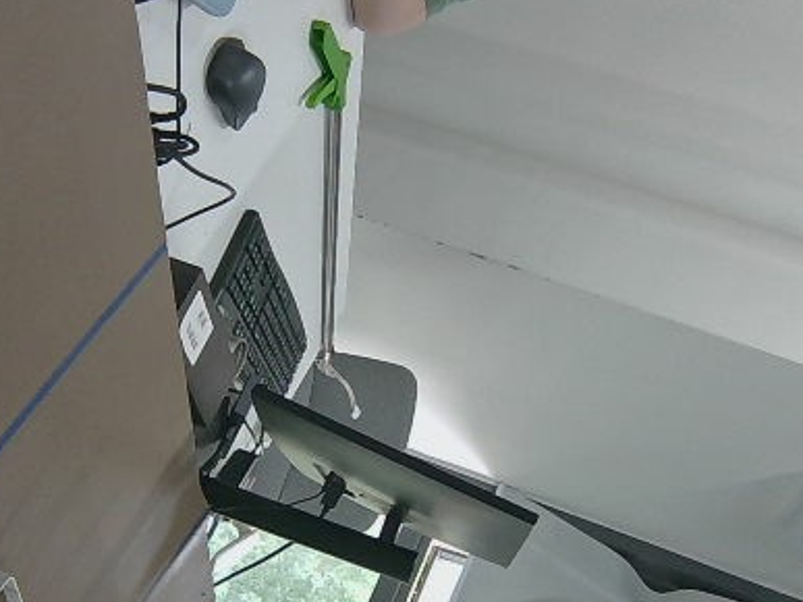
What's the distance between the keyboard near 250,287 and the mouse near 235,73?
32.7 cm
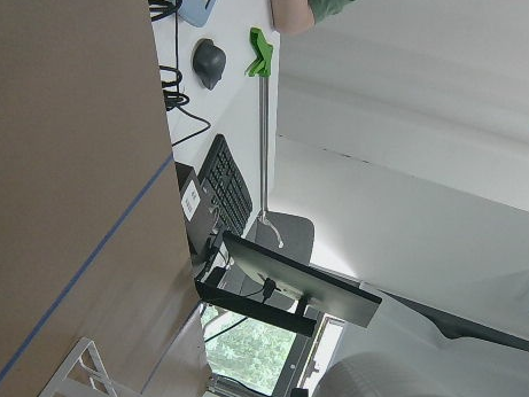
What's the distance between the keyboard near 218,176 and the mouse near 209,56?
31.7 cm
